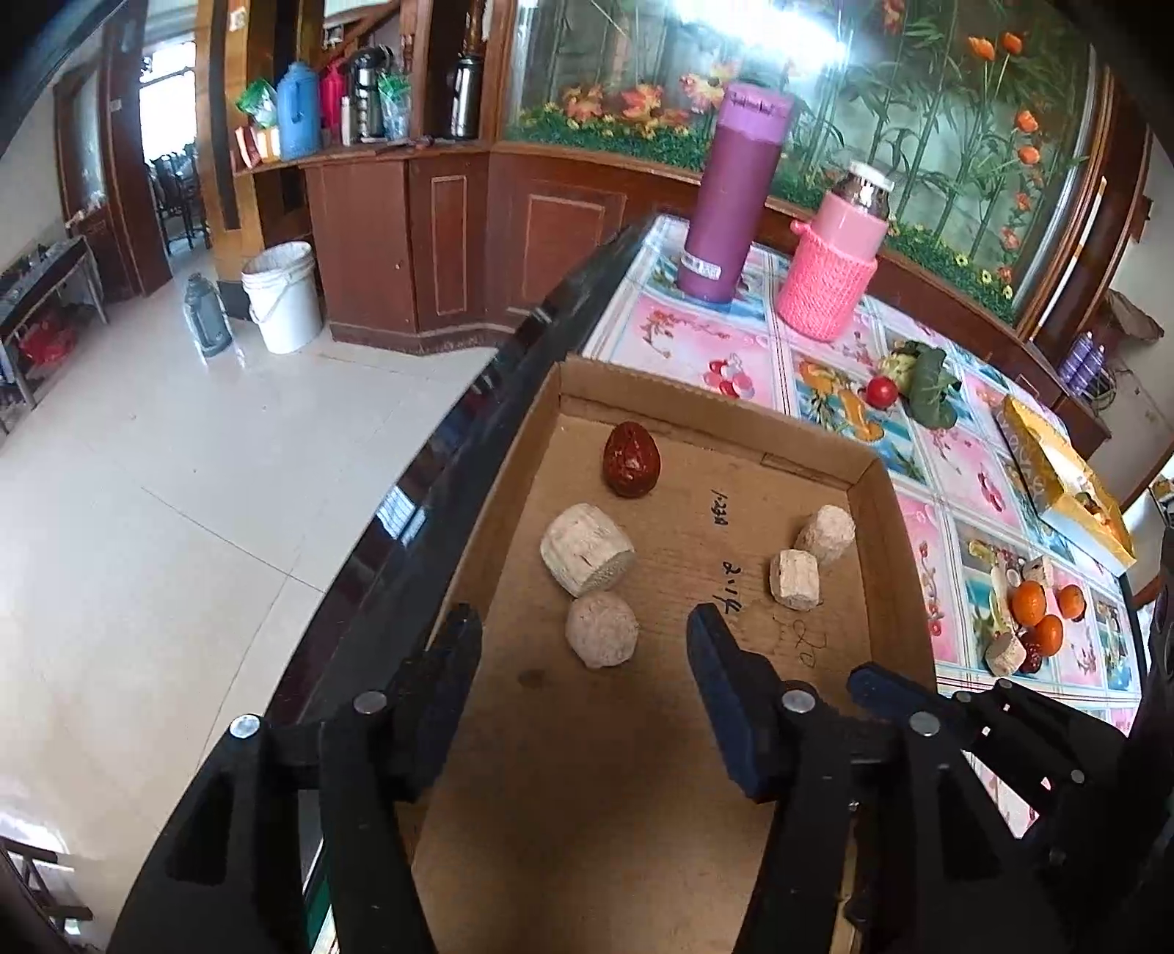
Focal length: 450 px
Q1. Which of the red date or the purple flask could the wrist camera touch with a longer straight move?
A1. the purple flask

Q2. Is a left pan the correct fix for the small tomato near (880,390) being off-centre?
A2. no

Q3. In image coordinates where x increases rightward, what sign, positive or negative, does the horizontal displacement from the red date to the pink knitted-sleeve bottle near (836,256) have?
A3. positive

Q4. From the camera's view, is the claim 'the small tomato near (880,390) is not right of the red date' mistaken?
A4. yes

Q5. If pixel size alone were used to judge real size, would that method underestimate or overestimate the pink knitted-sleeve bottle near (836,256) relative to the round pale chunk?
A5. underestimate

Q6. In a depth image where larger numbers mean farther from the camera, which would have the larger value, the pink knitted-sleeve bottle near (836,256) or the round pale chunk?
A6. the pink knitted-sleeve bottle

